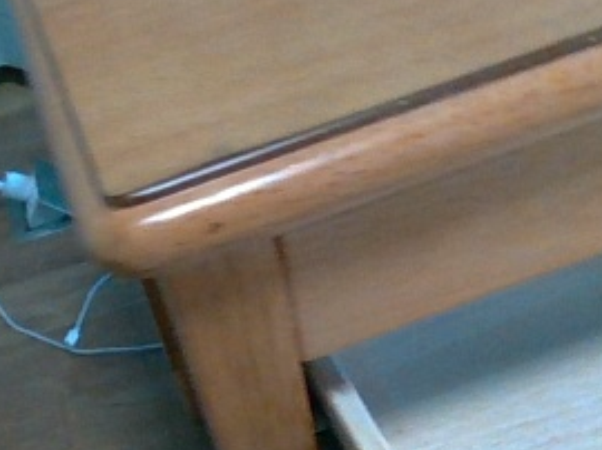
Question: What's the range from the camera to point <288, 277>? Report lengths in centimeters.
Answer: about 29 centimeters

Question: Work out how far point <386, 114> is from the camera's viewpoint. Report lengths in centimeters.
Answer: about 27 centimeters

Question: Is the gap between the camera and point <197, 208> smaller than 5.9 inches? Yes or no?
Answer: no

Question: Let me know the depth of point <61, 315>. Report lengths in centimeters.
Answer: about 104 centimeters

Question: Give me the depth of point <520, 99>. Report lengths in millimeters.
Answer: about 273 millimeters

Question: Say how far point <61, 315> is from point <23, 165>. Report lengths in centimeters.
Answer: about 38 centimeters

